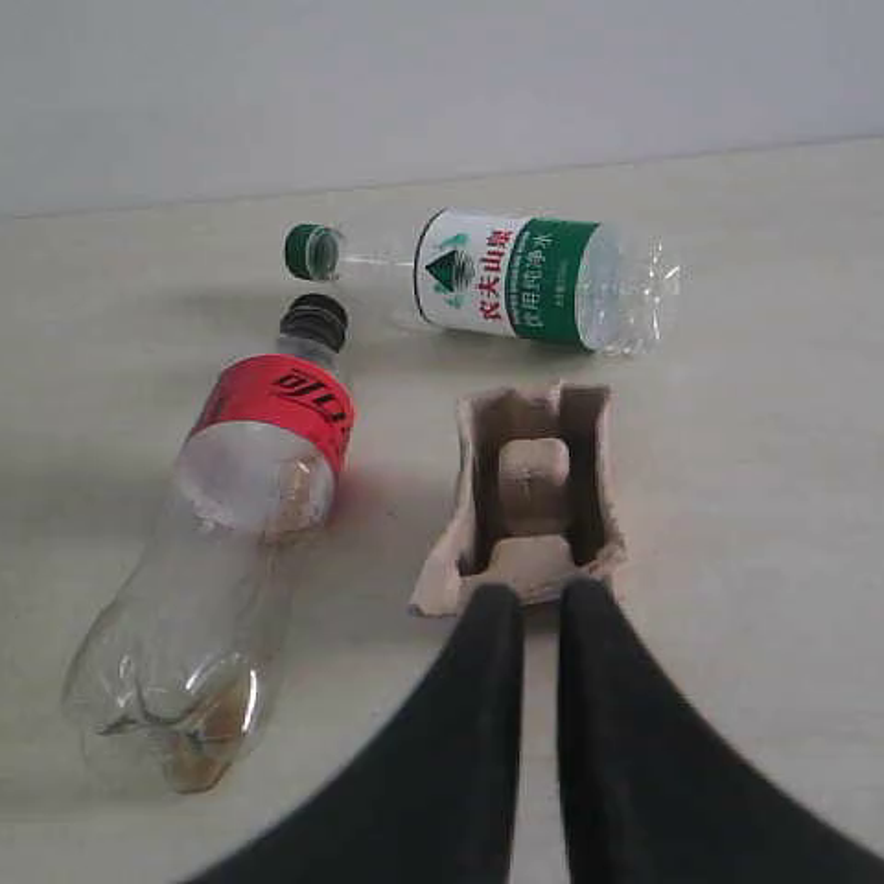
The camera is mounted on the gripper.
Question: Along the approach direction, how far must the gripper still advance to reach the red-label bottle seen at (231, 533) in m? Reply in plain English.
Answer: Something like 0.212 m.

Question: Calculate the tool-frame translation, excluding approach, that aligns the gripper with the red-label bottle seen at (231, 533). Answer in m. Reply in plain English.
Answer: It's 0.117 m to the left and 0.097 m down in the gripper's frame.

